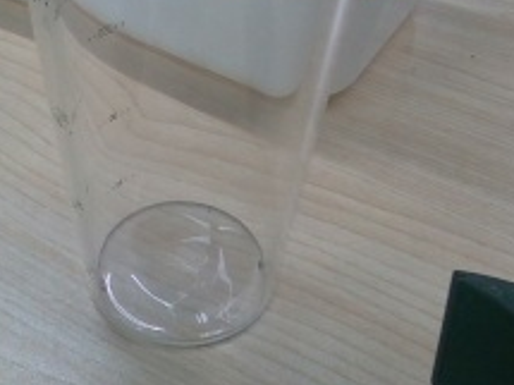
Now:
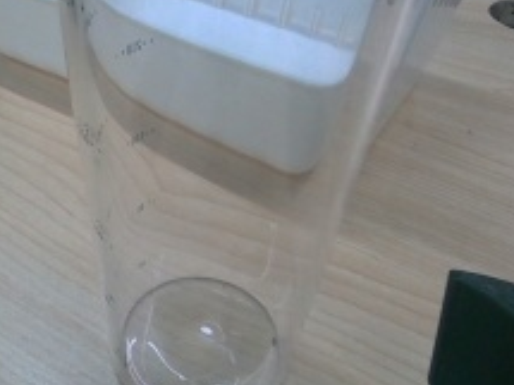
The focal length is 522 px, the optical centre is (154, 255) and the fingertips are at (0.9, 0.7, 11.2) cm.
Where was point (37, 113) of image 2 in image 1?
[14, 44]
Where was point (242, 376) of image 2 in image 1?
[226, 300]
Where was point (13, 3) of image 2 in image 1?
out of view
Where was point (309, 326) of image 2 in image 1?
[296, 249]
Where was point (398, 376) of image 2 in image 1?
[390, 298]
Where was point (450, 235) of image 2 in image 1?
[449, 158]
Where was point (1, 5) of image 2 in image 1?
out of view
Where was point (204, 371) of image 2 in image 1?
[185, 295]
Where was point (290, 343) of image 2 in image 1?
[275, 265]
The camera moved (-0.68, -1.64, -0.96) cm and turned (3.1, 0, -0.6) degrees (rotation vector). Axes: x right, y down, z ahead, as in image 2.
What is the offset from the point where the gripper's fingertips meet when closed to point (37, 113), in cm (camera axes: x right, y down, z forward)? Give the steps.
In image 1: (14, 44)
Lens distortion: small
Without the rotation = (14, 44) rotated by (-3.1, 0, 0.6) degrees = (19, 75)
Disparity in y = 75 - 113 = -38 px
Pixels from centre = 75 - 255 = -180 px
Depth = (focal length * move down - pixels from centre * move ahead) / disparity = (522 * (-1.64) - (-180) * (-0.96)) / (-38) = (-856.08 - 172.8) / (-38) = -1028.88 / (-38) = 27.1 cm
Right of the camera = (x - centre x) * depth / focal length = (37 - 154) * 27.1 / 522 = -6.1 cm
Down from the camera = (y - centre y) * depth / focal length = (113 - 255) * 27.1 / 522 = -7.4 cm
Offset = (right, down, depth) - fingertips = (-6.1, -7.4, 27.1) - (0.9, 0.7, 11.2) = (-7.0, -8.1, 15.9) cm
Would the fingertips close on that exact spot? no
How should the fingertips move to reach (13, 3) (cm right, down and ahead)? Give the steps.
In image 1: out of view, so can't triangulate
Depth by eye ≈ 24.9 cm
Right of the camera = (x - centre x) * depth / focal length = (13 - 154) * 24.9 / 522 = -6.7 cm
Down from the camera = (y - centre y) * depth / focal length = (3 - 255) * 24.9 / 522 = -12.0 cm
Offset = (right, down, depth) - fingertips = (-6.7, -12.0, 24.9) - (0.9, 0.7, 11.2) = (-7.6, -12.7, 13.7) cm
Would the fingertips close on that exact spot? no
